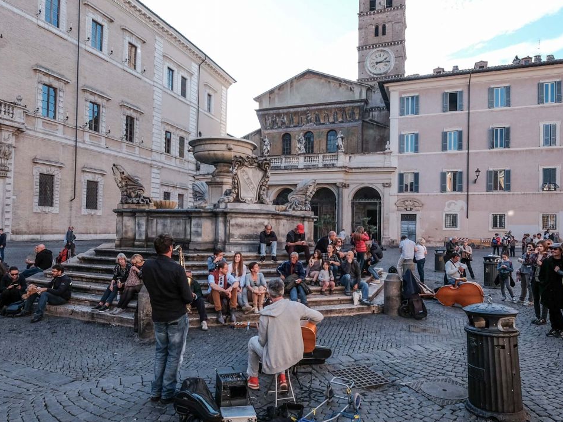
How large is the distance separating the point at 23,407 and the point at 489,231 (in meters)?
31.5

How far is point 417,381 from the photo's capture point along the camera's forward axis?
508 cm

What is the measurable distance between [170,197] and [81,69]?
12441 millimetres

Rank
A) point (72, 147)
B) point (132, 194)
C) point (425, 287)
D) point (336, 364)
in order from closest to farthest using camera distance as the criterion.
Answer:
point (336, 364) → point (425, 287) → point (132, 194) → point (72, 147)

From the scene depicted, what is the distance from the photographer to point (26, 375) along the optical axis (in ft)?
17.2

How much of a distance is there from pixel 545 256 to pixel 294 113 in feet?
109

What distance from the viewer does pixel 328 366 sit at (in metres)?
5.54

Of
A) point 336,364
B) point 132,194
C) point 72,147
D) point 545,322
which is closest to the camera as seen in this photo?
point 336,364

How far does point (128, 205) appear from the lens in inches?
482

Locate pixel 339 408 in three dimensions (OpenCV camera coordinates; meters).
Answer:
(0.62, 2.09, 4.33)

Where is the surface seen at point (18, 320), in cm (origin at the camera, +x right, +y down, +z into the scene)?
(-500, 208, 795)

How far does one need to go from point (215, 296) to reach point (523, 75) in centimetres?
3167

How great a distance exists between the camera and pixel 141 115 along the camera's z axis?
31.5 meters

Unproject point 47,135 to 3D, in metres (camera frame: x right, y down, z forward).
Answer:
(-13.49, -4.34, 23.95)

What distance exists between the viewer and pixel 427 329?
298 inches

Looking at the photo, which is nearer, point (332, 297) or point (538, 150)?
point (332, 297)

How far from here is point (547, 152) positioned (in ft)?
96.2

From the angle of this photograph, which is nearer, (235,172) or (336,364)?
(336,364)

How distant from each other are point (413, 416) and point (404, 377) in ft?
3.42

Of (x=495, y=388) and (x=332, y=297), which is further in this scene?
(x=332, y=297)

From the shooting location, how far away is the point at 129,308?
26.1 ft

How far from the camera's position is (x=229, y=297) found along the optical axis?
308 inches

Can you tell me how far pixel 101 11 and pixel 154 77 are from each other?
20.1ft
